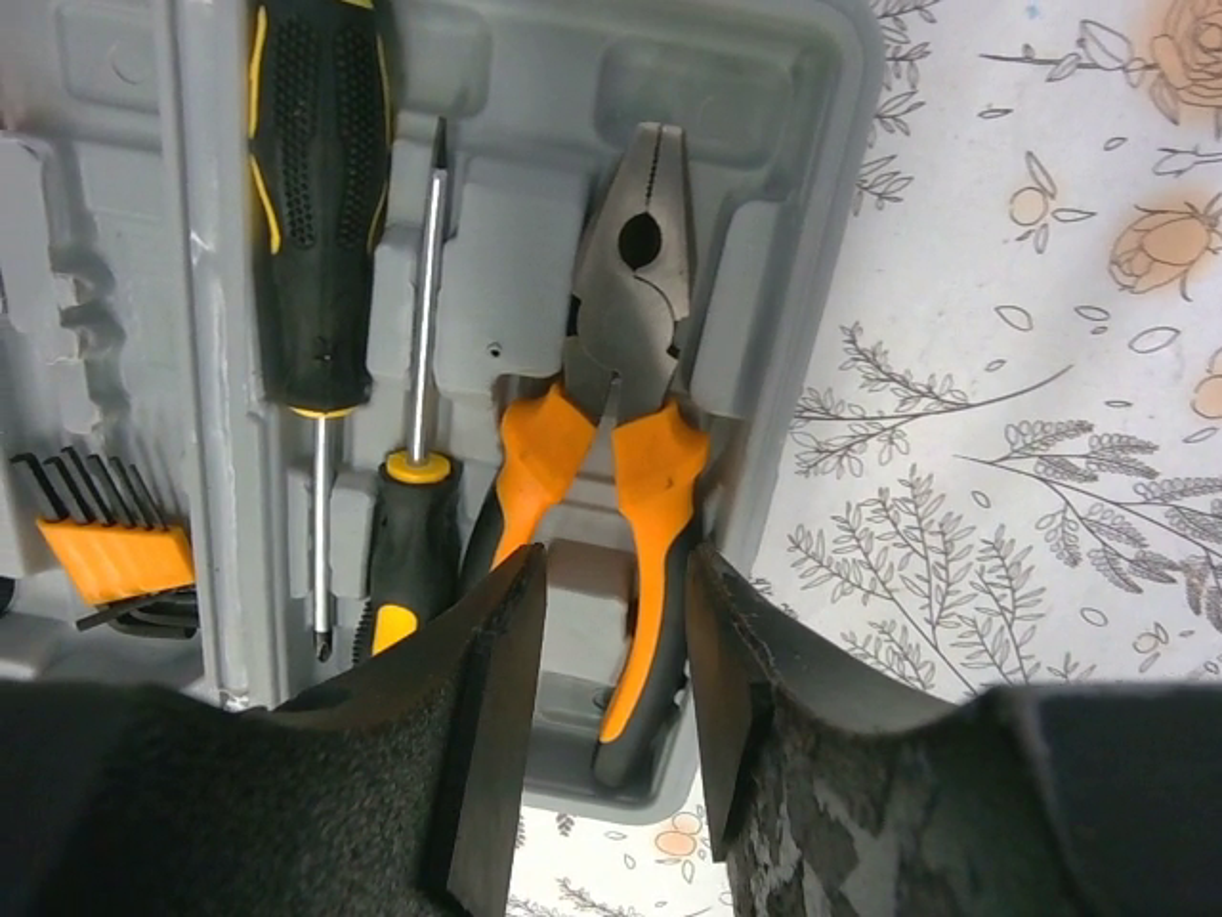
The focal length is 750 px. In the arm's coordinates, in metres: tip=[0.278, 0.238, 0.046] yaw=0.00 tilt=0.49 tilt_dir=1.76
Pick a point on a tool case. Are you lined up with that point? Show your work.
Tool case: at (128, 342)
Going straight down, the gripper lands at: (623, 519)
Error right in the picture ~ -0.124 m
Error up in the picture ~ 0.033 m
Picture right, in the arm's axes = (cos(yaw), sin(yaw)) = (cos(0.00), sin(0.00)) = (1.000, 0.000)
Picture up, in the arm's axes = (-sin(yaw), cos(yaw)) = (0.000, 1.000)
Move = error right * picture right + error up * picture up = -0.124 * (1.000, 0.000) + 0.033 * (0.000, 1.000) = (-0.124, 0.033) m
New position = tip + move = (0.278, 0.238) + (-0.124, 0.033) = (0.154, 0.271) m
Length of the move = sqrt((-0.124)**2 + 0.033**2) = 0.128 m
Lined up (within 0.02 m)? 0.128 >= 0.02, so no
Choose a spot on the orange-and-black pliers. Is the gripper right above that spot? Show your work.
Orange-and-black pliers: at (634, 253)
Going straight down, the gripper lands at: (623, 519)
Error right in the picture ~ 0.002 m
Error up in the picture ~ 0.056 m
Picture right, in the arm's axes = (cos(yaw), sin(yaw)) = (cos(0.00), sin(0.00)) = (1.000, 0.000)
Picture up, in the arm's axes = (-sin(yaw), cos(yaw)) = (0.000, 1.000)
Move = error right * picture right + error up * picture up = 0.002 * (1.000, 0.000) + 0.056 * (0.000, 1.000) = (0.002, 0.056) m
New position = tip + move = (0.278, 0.238) + (0.002, 0.056) = (0.280, 0.294) m
Length of the move = sqrt(0.002**2 + 0.056**2) = 0.056 m
Lined up (within 0.02 m)? 0.056 >= 0.02, so no
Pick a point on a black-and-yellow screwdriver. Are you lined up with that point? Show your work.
Black-and-yellow screwdriver: at (319, 125)
Going straight down, the gripper lands at: (623, 519)
Error right in the picture ~ -0.057 m
Error up in the picture ~ 0.080 m
Picture right, in the arm's axes = (cos(yaw), sin(yaw)) = (cos(0.00), sin(0.00)) = (1.000, 0.000)
Picture up, in the arm's axes = (-sin(yaw), cos(yaw)) = (0.000, 1.000)
Move = error right * picture right + error up * picture up = -0.057 * (1.000, 0.000) + 0.080 * (0.000, 1.000) = (-0.057, 0.080) m
New position = tip + move = (0.278, 0.238) + (-0.057, 0.080) = (0.221, 0.318) m
Length of the move = sqrt((-0.057)**2 + 0.080**2) = 0.098 m
Lined up (within 0.02 m)? 0.098 >= 0.02, so no
